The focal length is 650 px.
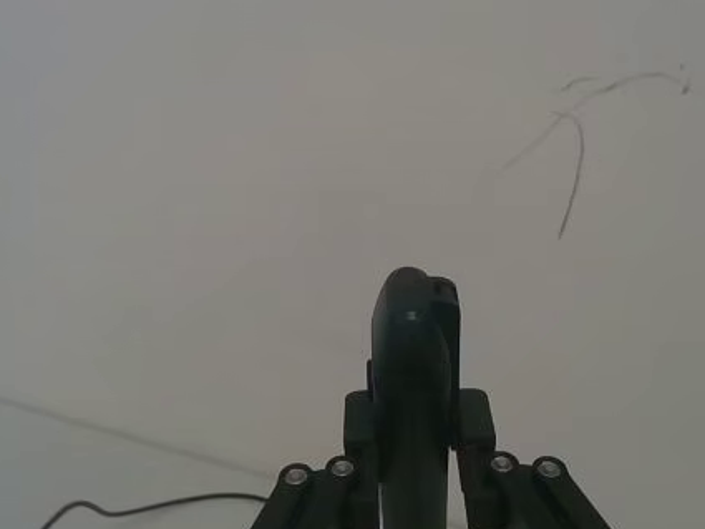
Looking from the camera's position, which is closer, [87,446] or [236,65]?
[236,65]

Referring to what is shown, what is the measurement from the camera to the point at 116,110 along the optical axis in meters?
0.72

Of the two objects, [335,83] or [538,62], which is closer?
[538,62]

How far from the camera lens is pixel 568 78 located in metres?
0.55

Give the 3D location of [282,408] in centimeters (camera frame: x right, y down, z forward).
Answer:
(-7.7, 16.1, 72.8)

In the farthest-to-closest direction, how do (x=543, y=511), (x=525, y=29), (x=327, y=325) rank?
1. (x=327, y=325)
2. (x=525, y=29)
3. (x=543, y=511)

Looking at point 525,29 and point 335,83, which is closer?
point 525,29

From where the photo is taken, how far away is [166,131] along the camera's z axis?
70.5cm

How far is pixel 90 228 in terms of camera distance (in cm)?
77.2

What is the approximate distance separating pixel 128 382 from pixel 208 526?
0.784 ft

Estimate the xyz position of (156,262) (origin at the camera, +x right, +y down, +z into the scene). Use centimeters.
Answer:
(-22.0, -0.1, 74.8)

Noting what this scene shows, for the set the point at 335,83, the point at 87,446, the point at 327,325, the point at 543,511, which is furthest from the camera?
the point at 87,446

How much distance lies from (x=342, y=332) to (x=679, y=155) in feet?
1.17

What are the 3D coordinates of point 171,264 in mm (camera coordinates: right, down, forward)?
(-201, 0, 741)

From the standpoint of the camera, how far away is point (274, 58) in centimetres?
64.1

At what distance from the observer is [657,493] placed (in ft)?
1.94

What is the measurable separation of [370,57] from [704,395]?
0.43 m

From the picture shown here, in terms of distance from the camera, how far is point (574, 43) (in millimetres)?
538

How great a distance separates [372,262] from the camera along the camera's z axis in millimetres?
648

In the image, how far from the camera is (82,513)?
0.65m

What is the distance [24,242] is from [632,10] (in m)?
0.72

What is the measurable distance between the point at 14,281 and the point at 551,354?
657mm

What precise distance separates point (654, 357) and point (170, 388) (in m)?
0.54
